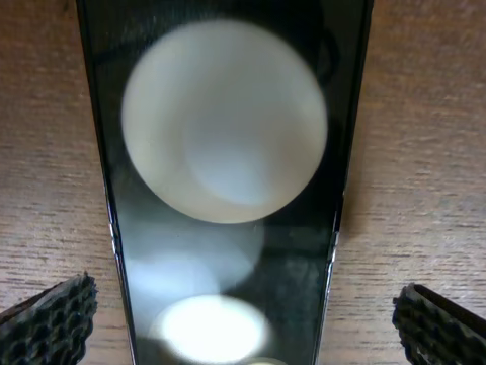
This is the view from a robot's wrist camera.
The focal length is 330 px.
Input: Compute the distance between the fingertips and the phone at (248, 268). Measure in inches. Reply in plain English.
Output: Measured from the fingertips, the phone at (248, 268) is 0.7 in away.
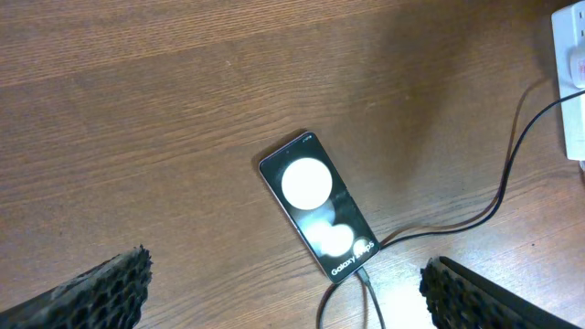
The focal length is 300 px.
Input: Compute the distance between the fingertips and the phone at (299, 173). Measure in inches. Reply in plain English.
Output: Measured from the fingertips, the phone at (299, 173) is 8.7 in away.
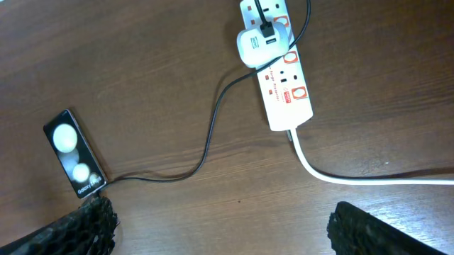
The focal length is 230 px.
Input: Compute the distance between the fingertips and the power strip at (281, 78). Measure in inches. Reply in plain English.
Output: Measured from the fingertips, the power strip at (281, 78) is 11.0 in away.
